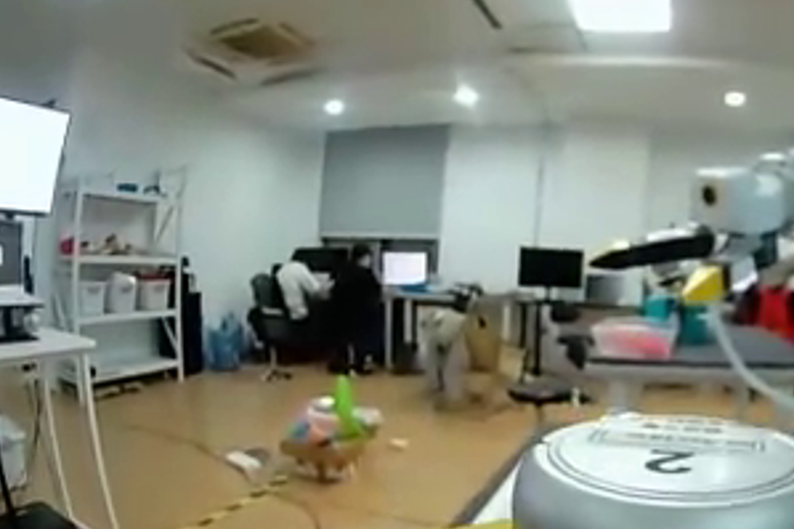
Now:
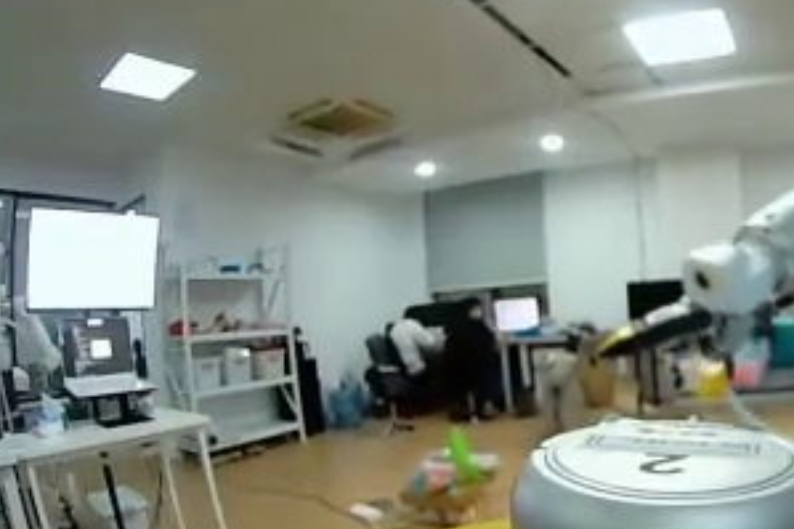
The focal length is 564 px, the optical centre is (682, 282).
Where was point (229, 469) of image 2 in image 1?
[106, 404]
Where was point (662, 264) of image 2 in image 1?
[556, 233]
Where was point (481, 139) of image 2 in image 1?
[397, 82]
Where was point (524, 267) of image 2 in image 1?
[417, 220]
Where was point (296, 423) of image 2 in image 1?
[174, 361]
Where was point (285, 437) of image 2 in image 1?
[162, 374]
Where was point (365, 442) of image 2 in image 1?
[241, 387]
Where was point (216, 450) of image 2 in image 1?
[96, 382]
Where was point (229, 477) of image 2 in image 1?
[107, 413]
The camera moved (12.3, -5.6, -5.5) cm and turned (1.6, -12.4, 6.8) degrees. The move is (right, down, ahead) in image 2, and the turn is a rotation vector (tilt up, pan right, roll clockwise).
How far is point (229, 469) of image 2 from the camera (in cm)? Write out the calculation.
Match in image 1: (106, 404)
Lens distortion: too large to triangulate
Depth by eye ≈ 286.2 cm
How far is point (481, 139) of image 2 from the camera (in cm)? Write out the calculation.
Match in image 1: (397, 82)
Lens distortion: too large to triangulate
Depth by eye ≈ 442.5 cm
